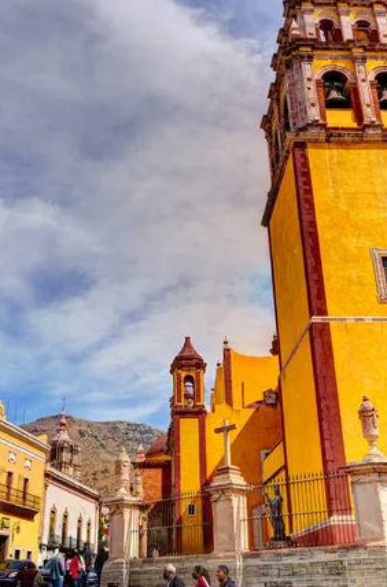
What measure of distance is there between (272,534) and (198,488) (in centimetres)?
778

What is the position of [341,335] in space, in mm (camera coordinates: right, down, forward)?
(3754, 1057, 16974)

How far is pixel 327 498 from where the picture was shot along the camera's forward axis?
598 inches

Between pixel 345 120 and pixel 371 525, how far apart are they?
13117 mm

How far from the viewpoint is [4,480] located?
36753 mm

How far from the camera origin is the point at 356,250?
59.7 ft

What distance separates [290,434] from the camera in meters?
19.2

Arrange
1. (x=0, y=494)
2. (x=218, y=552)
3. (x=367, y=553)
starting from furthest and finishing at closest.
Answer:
(x=0, y=494) → (x=218, y=552) → (x=367, y=553)

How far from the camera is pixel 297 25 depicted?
2278 cm

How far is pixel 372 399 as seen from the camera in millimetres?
16338

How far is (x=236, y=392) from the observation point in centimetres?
3202

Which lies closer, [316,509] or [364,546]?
[364,546]

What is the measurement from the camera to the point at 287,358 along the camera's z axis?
20101mm

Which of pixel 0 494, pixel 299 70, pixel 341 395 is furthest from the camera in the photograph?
pixel 0 494

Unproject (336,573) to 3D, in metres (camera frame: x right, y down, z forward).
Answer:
(2.51, 4.90, 11.87)

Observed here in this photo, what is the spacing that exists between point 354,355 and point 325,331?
927mm

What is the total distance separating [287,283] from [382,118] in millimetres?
6020

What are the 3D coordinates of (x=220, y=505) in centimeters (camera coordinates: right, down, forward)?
(56, 442, 1407)

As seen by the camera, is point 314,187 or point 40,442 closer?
point 314,187

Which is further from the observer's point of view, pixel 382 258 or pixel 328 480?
pixel 382 258

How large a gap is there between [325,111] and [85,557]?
2851cm

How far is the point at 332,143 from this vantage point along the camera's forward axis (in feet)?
64.5

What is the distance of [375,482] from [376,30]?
17211mm
